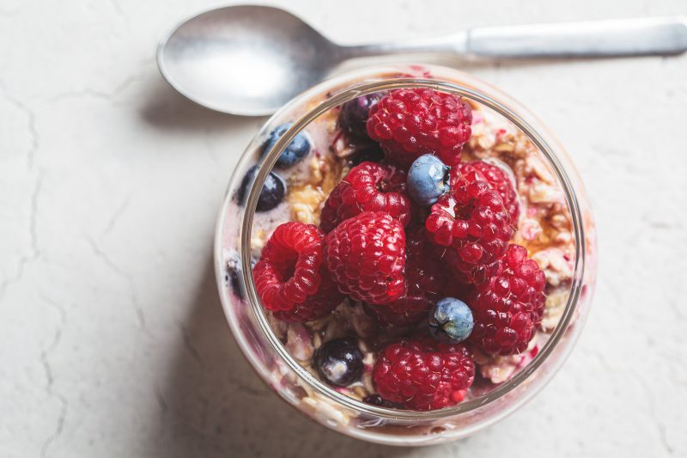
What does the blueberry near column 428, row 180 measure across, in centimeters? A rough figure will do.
Roughly 1 cm.
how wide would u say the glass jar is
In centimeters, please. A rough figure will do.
Maybe 9 cm.
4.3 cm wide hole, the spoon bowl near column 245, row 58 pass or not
yes
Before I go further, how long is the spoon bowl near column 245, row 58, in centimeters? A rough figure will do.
5 cm or so.
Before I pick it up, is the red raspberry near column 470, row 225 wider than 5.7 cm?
no
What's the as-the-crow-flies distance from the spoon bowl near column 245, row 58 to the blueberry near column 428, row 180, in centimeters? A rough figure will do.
About 9 cm.
